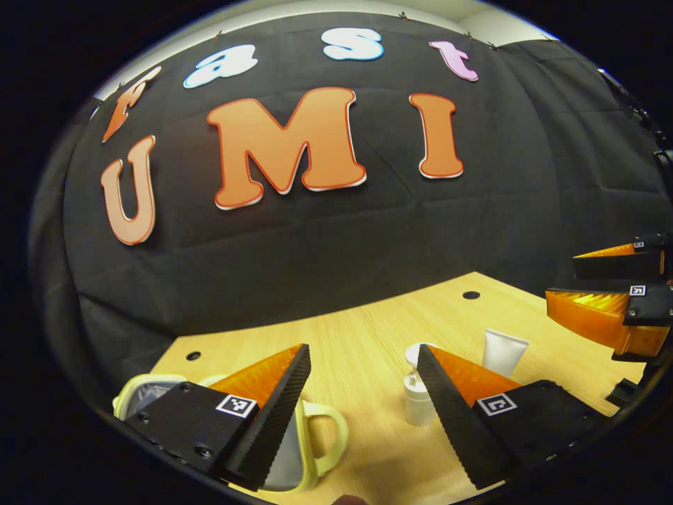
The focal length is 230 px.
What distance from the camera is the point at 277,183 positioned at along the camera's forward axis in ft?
1.673

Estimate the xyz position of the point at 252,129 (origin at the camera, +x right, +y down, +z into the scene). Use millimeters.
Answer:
(-215, -340, 448)

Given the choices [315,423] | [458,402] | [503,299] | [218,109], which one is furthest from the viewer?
[503,299]

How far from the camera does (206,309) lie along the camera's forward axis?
0.589 metres

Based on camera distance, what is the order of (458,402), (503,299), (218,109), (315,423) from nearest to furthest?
(458,402) < (315,423) < (218,109) < (503,299)

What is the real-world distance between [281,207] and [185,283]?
0.377m

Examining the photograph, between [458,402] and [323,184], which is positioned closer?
[458,402]

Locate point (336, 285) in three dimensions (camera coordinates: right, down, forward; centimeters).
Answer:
(-0.2, 10.9, 64.4)

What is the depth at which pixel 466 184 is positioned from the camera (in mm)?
615

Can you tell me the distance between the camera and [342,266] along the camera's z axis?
0.628 m

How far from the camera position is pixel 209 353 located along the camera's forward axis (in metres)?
0.541

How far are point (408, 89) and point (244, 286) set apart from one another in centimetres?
81.0

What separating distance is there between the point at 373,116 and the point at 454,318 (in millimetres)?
652

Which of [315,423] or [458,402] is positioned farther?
[315,423]

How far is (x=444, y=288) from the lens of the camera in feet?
2.229

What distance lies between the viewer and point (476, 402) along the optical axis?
0.189 ft

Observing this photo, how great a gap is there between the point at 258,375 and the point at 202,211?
522 mm

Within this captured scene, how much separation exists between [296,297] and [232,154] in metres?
0.472

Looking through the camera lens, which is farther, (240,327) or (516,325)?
(240,327)

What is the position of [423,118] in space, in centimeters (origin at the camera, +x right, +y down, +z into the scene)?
(23.9, -45.1, 51.1)

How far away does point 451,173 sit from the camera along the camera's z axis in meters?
0.581

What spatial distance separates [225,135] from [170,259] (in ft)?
1.310

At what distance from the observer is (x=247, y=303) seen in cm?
61.0
